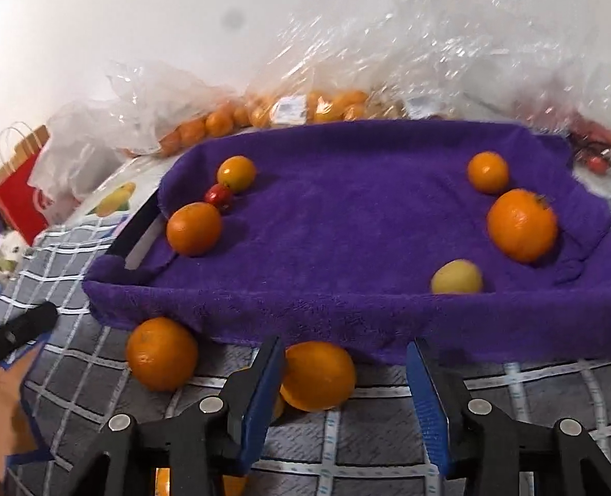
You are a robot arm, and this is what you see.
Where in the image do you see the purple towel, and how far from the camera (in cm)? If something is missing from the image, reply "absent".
(366, 233), 20.5cm
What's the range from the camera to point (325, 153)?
29.1cm
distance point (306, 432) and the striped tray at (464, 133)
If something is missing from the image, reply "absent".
absent
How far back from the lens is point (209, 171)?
30.7cm
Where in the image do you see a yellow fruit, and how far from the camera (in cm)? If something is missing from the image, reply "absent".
(457, 277), 13.8cm
